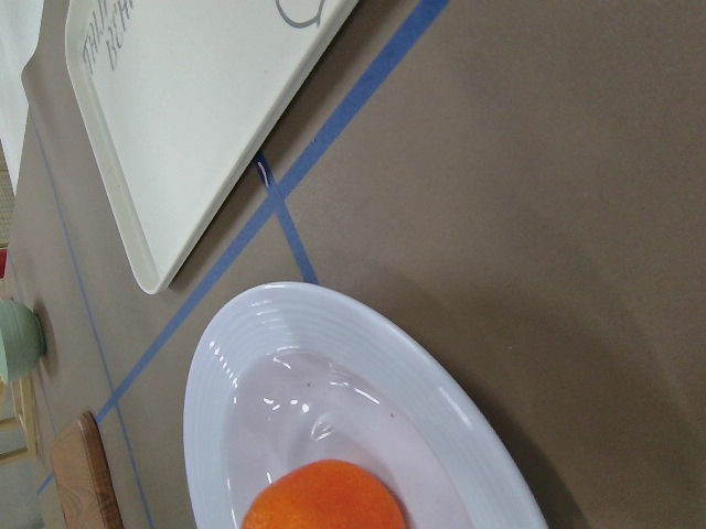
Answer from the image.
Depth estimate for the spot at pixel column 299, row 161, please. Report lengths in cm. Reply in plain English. The range from the camera to the spot at pixel column 299, row 161 is 24.9 centimetres.
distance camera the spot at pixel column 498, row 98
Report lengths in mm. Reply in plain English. From where the picture was taken, the spot at pixel column 498, row 98 is about 166 millimetres away.
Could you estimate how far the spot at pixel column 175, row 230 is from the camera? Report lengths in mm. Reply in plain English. The distance from the camera to the spot at pixel column 175, row 230 is 359 millimetres.
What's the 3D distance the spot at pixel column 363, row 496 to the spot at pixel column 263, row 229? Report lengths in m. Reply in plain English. Between the spot at pixel column 363, row 496 and the spot at pixel column 263, row 229, the distance is 0.146 metres.
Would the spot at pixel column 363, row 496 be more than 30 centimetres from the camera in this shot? No.
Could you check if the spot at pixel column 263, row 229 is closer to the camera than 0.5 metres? Yes.
